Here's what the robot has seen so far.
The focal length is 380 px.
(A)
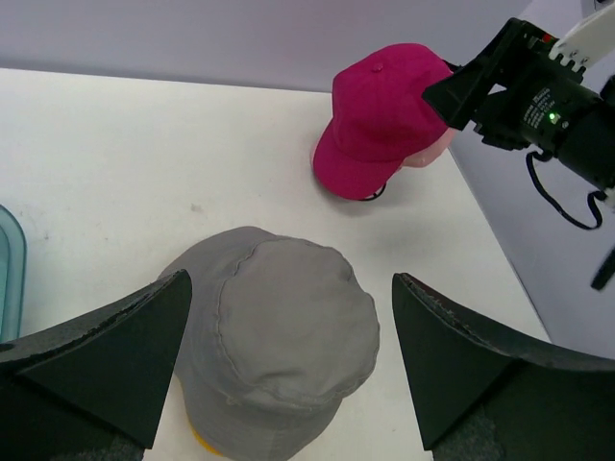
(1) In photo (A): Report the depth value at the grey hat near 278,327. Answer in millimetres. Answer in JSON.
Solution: {"estimate_mm": 294}
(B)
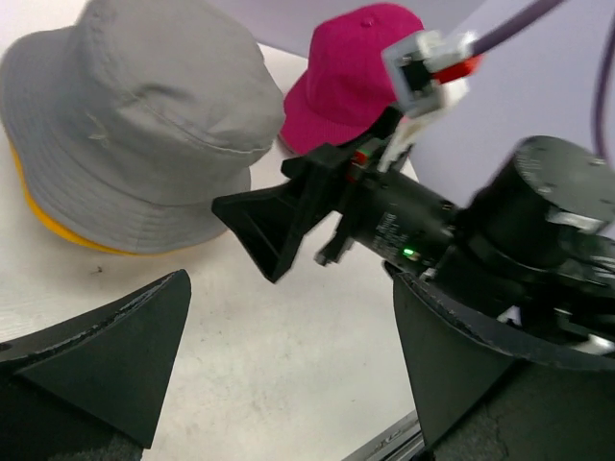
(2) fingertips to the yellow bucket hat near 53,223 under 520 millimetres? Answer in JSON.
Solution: {"estimate": true}
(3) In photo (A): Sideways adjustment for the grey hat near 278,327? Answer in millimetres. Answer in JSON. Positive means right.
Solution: {"right_mm": -16}
